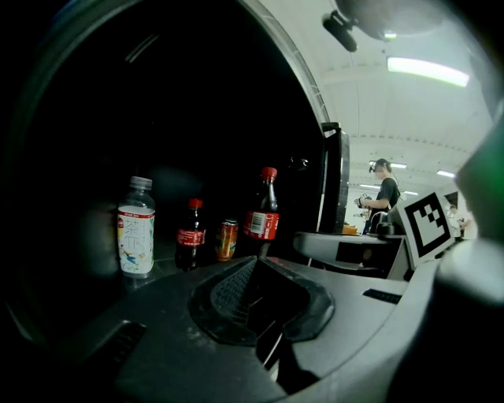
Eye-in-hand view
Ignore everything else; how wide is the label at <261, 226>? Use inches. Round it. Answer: approx. 2 inches
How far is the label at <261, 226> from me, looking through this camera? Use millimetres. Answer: approx. 200 millimetres
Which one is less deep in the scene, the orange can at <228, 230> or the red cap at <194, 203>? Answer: the red cap
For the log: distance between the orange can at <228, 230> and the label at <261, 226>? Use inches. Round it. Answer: approx. 6 inches
